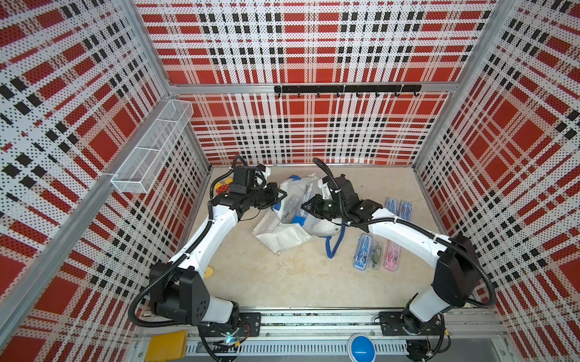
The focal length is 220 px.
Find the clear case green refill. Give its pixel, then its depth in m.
(375, 258), 0.882 m
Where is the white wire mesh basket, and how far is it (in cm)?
(138, 174), 69.4 cm
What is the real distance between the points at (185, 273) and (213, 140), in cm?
86.6
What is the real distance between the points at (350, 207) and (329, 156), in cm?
68.2
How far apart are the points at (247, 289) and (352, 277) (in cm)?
40.0
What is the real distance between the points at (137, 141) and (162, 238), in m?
0.39
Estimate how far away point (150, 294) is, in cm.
42.5
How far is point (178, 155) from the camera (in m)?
1.01
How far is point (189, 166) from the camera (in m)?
1.11
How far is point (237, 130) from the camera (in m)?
1.10
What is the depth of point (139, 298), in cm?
38.4
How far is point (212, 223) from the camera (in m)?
0.51
